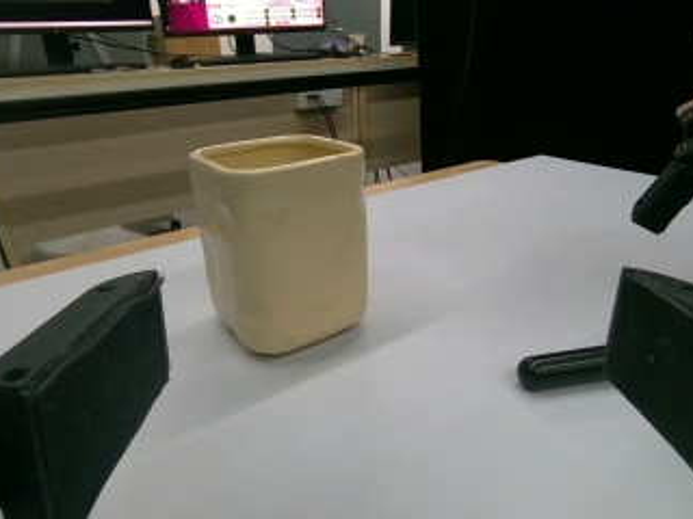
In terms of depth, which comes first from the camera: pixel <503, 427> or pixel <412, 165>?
pixel <503, 427>
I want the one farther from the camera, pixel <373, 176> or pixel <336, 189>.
pixel <373, 176>
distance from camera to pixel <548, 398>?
9.1 in
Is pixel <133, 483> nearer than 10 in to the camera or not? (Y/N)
Y
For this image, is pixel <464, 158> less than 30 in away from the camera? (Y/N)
N
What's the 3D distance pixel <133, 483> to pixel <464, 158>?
62.1 in
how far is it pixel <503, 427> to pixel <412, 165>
74.0 in
